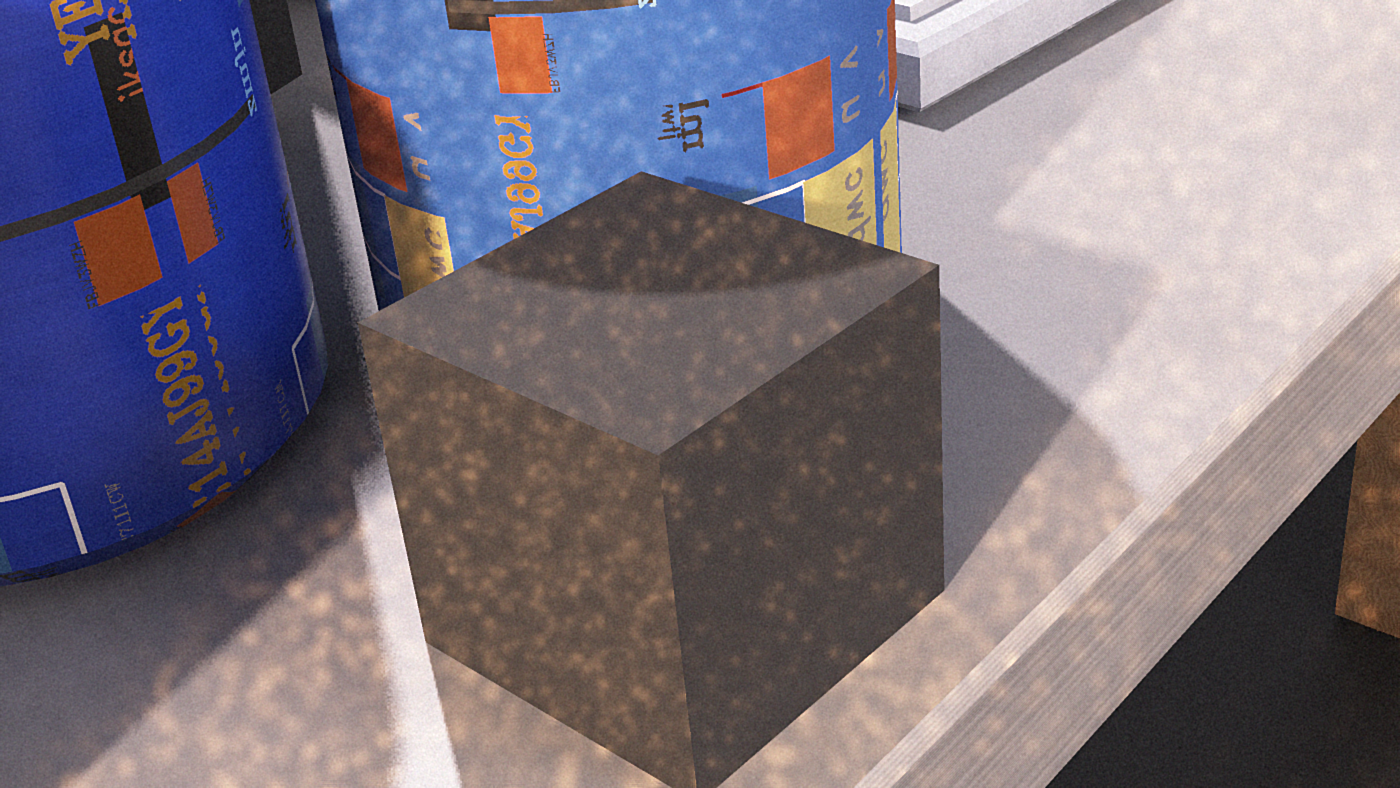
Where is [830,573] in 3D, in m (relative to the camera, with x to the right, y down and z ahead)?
(0.014, 0.020, 0.197)

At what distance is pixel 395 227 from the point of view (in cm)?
25.0

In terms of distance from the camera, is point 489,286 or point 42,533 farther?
point 42,533

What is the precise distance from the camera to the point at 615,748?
0.198 metres

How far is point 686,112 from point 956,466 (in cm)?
5.9

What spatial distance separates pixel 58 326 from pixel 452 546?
0.056 metres

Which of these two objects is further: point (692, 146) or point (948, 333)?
point (948, 333)

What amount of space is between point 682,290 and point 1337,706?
146.1 cm

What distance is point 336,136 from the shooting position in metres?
0.354

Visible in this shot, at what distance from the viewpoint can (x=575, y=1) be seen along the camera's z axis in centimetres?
21.8

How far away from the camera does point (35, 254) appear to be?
0.210 metres

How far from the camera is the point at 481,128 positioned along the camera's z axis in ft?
0.754

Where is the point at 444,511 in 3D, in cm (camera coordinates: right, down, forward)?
(-2.8, 1.3, 20.0)

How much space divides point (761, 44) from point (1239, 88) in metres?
0.144

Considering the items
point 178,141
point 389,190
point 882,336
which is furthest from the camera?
point 389,190

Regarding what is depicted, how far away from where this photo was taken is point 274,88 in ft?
1.235

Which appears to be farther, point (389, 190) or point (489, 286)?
point (389, 190)

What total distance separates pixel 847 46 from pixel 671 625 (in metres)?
0.093

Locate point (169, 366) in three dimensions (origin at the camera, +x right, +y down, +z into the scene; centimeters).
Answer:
(-6.7, -0.3, 22.7)

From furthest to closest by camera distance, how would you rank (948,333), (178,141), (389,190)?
(948,333) > (389,190) > (178,141)

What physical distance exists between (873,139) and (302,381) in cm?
8.7

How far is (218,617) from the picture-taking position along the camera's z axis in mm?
226

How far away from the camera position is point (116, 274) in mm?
217
